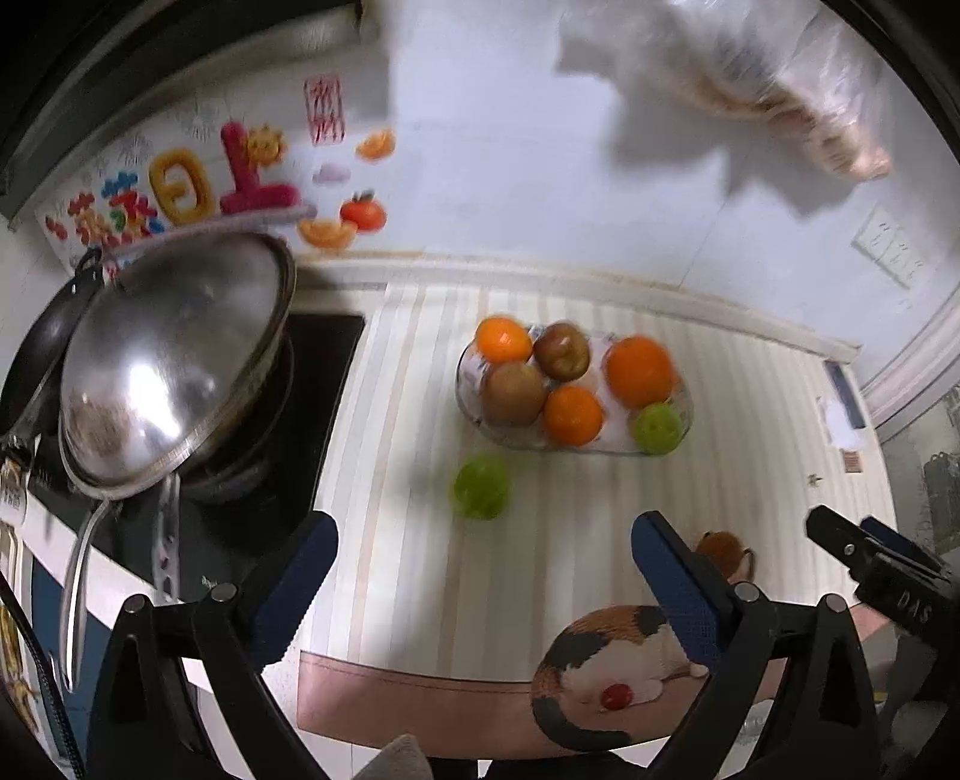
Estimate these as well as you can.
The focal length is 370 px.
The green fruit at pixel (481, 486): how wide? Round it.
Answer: Approx. 5 centimeters.
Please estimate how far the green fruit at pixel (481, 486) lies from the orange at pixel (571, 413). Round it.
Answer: Approx. 11 centimeters.
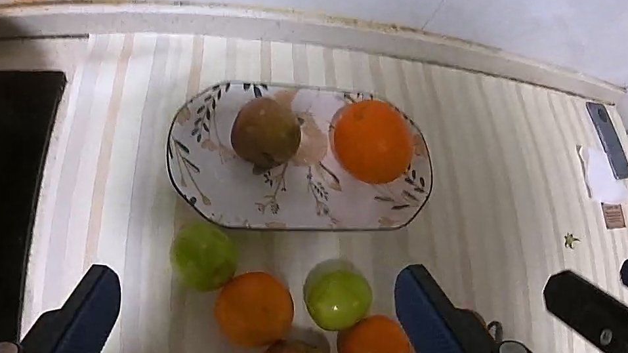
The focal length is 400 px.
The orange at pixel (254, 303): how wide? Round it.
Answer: Approx. 6 centimeters.
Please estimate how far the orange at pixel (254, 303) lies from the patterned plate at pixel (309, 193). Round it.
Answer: Approx. 13 centimeters.
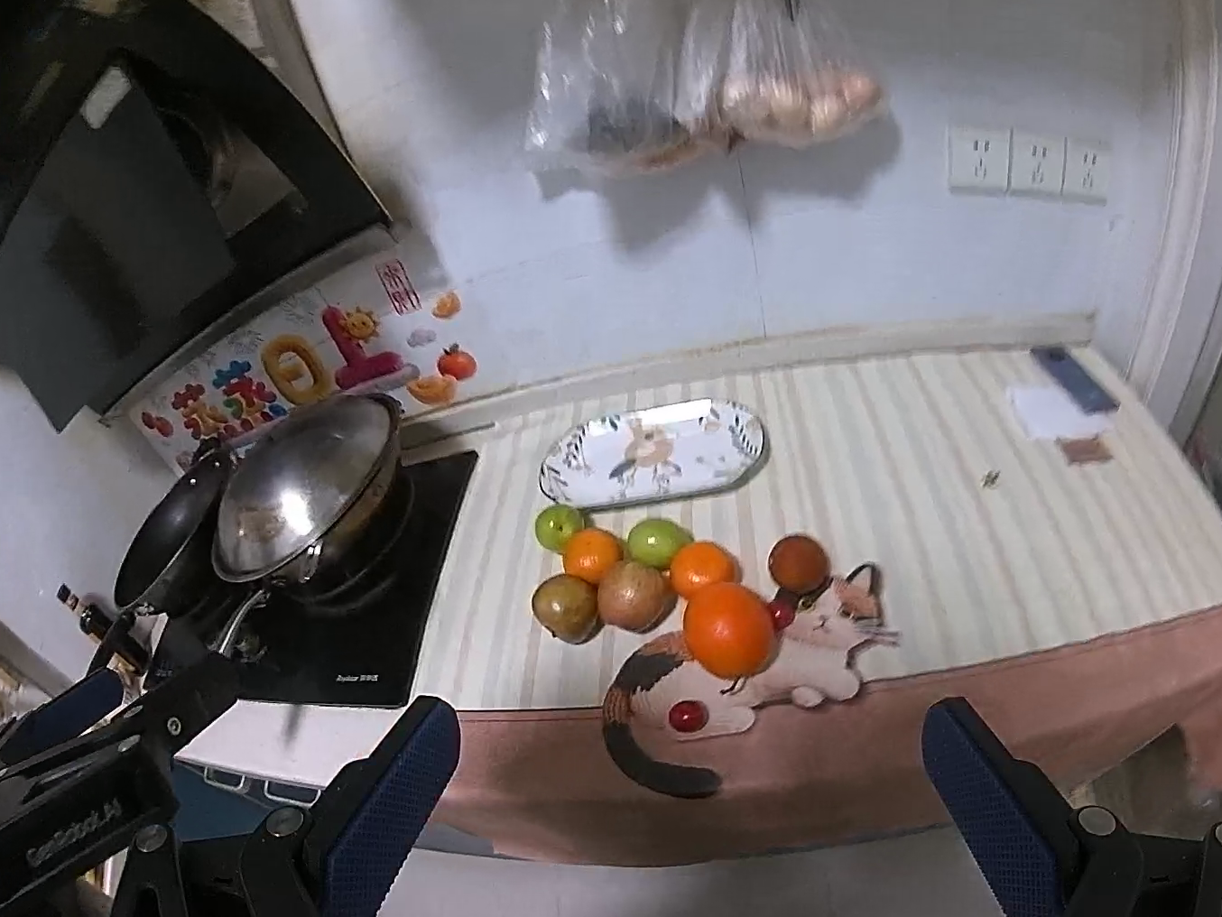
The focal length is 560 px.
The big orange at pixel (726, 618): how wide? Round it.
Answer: Approx. 8 centimeters.
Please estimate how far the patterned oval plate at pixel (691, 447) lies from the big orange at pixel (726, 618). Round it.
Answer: Approx. 29 centimeters.
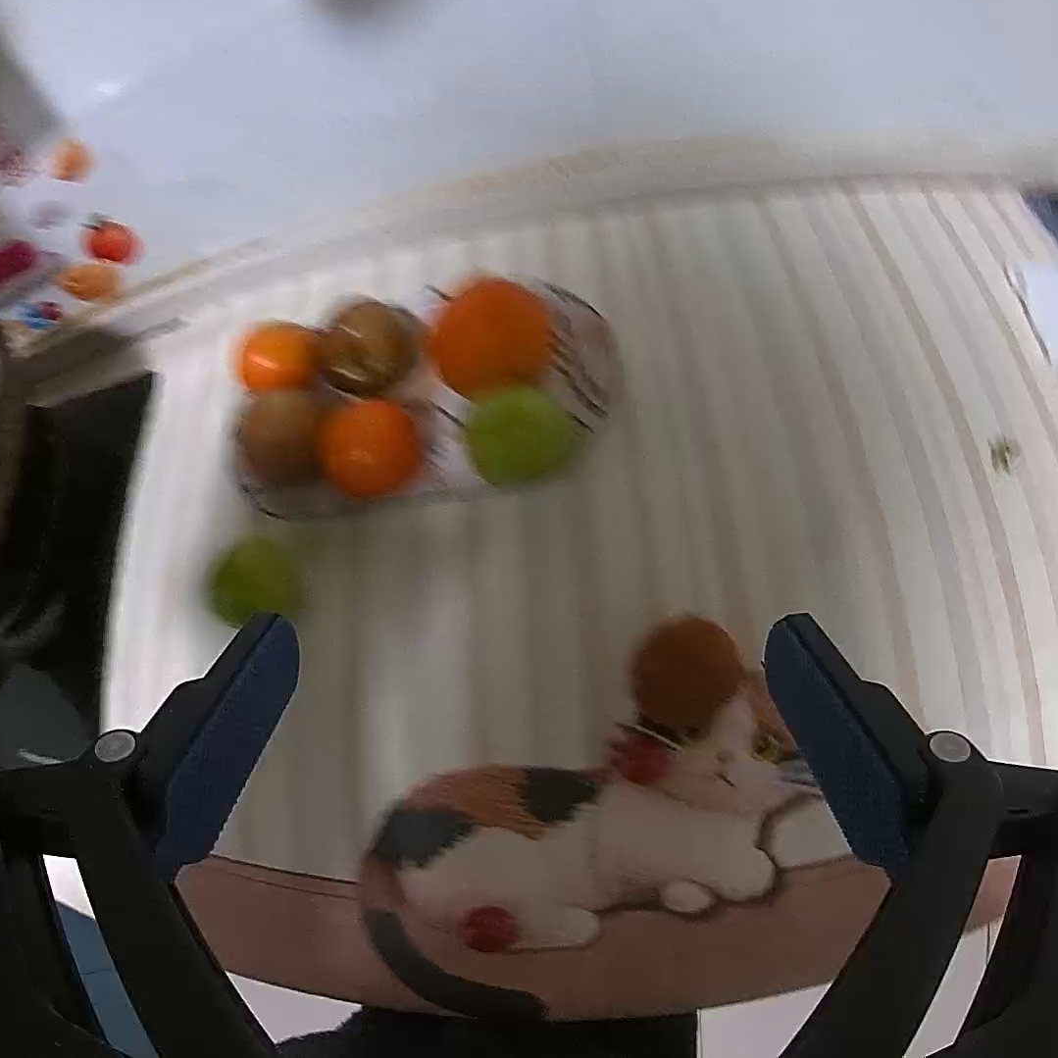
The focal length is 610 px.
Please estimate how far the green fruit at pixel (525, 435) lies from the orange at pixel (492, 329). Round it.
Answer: Approx. 7 centimeters.
